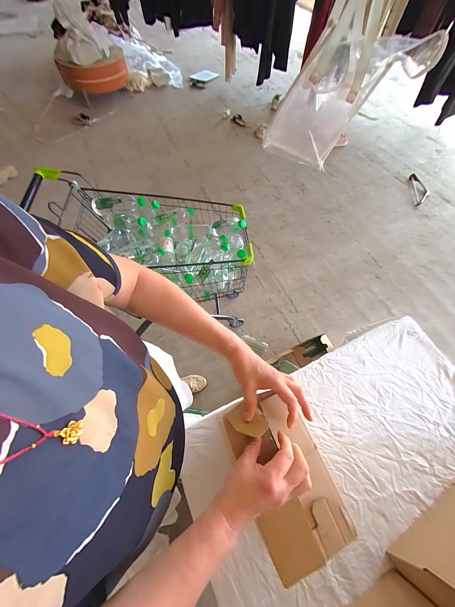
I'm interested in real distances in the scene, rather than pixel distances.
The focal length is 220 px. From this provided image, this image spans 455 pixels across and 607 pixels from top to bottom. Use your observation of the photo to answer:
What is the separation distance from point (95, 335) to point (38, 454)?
0.334 feet

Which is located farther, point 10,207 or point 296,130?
point 296,130

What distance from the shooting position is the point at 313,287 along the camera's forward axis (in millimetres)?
1622

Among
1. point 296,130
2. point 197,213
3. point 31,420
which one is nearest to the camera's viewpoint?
point 31,420

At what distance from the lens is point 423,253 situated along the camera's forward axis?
1812 mm

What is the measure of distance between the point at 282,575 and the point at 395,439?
1.488 ft

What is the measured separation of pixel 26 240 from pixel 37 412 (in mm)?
157

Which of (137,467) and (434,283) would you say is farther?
(434,283)

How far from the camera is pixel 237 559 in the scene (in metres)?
0.468

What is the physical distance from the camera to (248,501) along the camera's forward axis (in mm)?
287

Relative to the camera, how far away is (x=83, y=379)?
19.7 centimetres

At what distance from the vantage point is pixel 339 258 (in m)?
1.762

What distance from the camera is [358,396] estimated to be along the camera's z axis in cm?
62.2

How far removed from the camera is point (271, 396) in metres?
0.403

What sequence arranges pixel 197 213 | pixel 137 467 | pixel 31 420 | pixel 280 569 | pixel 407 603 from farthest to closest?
pixel 197 213 → pixel 407 603 → pixel 280 569 → pixel 137 467 → pixel 31 420

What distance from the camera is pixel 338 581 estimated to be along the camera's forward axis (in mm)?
469

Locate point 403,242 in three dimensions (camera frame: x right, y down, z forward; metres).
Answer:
(1.458, -0.500, 1.822)

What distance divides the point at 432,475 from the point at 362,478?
0.182m

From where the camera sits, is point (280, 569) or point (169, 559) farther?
point (280, 569)

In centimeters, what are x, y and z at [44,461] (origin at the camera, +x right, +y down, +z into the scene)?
(-13.1, 11.3, 15.7)

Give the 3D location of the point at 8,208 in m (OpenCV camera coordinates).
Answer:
(-0.200, -0.087, 0.201)

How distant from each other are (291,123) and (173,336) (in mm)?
1210

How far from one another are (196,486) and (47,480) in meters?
0.479
